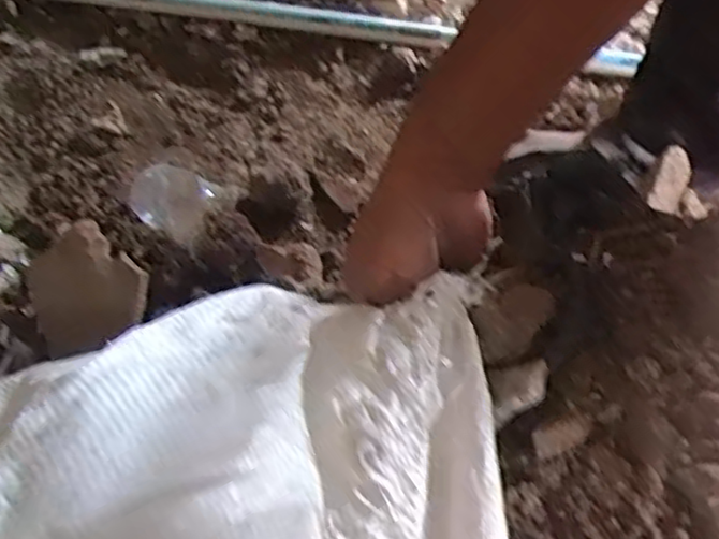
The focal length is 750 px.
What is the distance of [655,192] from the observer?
1.809 feet

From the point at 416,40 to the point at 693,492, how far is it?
0.533m

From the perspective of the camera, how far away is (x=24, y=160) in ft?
2.327

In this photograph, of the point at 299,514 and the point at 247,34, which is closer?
the point at 299,514

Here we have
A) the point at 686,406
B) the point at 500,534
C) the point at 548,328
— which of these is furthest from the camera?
the point at 548,328

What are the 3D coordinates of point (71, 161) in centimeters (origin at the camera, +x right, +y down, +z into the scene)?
(-26.2, -9.8, 67.8)

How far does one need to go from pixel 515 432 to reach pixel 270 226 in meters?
0.338

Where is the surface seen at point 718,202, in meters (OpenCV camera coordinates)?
(0.312, -0.058, 0.648)

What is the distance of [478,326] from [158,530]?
0.191 meters

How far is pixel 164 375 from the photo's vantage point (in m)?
0.329

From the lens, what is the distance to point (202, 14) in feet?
2.506

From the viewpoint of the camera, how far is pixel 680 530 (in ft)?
1.001

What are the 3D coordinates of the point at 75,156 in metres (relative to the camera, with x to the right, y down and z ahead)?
(-0.260, -0.104, 0.684)

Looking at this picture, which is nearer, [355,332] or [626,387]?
[626,387]

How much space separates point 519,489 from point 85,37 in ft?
2.139

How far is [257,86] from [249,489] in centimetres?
51.1

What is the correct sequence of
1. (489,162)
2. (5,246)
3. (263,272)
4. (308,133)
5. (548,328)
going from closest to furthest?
(548,328), (489,162), (263,272), (5,246), (308,133)

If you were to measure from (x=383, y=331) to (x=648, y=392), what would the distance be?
127 millimetres

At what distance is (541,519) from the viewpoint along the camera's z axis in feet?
1.073

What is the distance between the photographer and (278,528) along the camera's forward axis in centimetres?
28.9

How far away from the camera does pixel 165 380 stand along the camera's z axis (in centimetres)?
32.6

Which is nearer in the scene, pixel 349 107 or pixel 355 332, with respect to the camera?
pixel 355 332

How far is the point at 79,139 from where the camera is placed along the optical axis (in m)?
0.693
